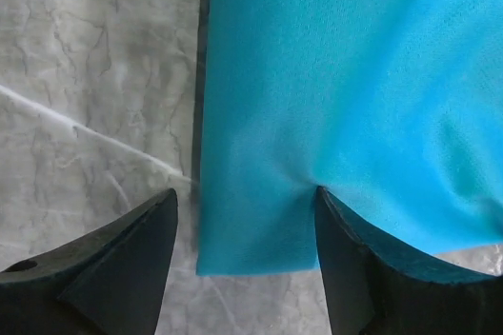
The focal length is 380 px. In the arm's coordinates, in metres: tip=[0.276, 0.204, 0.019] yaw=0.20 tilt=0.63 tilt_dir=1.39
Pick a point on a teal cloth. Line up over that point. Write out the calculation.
Teal cloth: at (381, 53)
Spot straight below the gripper: (243, 197)
Gap right in the image ≈ 0.050 m
Gap up in the image ≈ 0.055 m
Image right, in the arm's axes = (cos(yaw), sin(yaw)) = (cos(0.20), sin(0.20)) = (0.980, 0.199)
Image up, in the arm's axes = (-sin(yaw), cos(yaw)) = (-0.199, 0.980)
Move = gap right × image right + gap up × image up = 0.050 × (0.980, 0.199) + 0.055 × (-0.199, 0.980) = (0.038, 0.064) m
Goal = tip + move = (0.276, 0.204) + (0.038, 0.064) = (0.314, 0.268) m
Length of the move = √(0.038² + 0.064²) = 0.074 m
Already lined up (within 0.02 m)? 0.074 ≥ 0.02, so no
